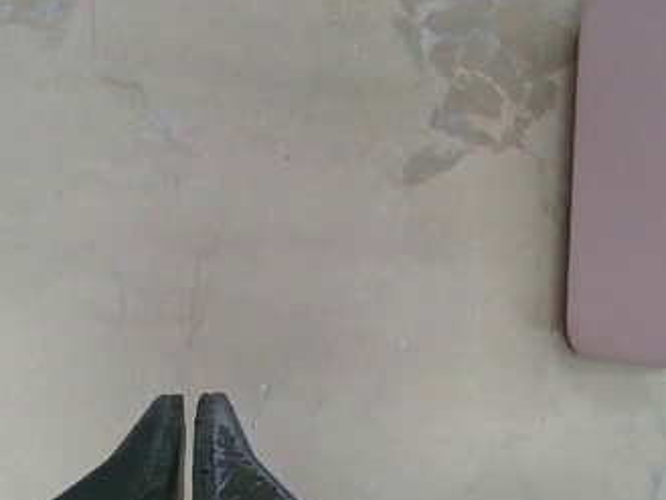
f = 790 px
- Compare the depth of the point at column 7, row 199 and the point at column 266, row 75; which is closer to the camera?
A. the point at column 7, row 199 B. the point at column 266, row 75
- A
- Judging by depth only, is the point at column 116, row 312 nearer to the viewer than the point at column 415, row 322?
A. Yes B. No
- A
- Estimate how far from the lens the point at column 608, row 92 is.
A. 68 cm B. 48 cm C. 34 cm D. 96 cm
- C
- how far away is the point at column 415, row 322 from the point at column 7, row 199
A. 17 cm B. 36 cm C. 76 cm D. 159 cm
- A
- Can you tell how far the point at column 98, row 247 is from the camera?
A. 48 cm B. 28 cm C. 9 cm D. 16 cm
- B
